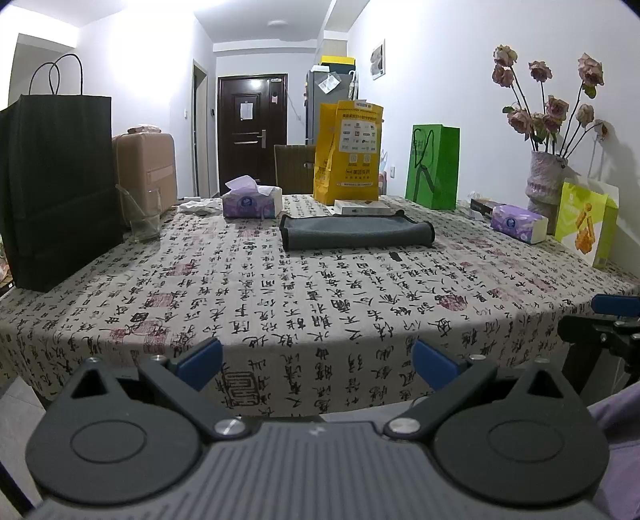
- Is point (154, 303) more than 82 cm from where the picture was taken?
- nope
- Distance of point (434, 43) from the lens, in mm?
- About 1267 mm.
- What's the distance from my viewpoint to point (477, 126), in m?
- Around 1.110 m.
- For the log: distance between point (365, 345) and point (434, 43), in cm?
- ~179.3 cm
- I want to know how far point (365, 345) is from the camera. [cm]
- About 29.2 cm from the camera.
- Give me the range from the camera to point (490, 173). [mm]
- Approximately 1080 mm.
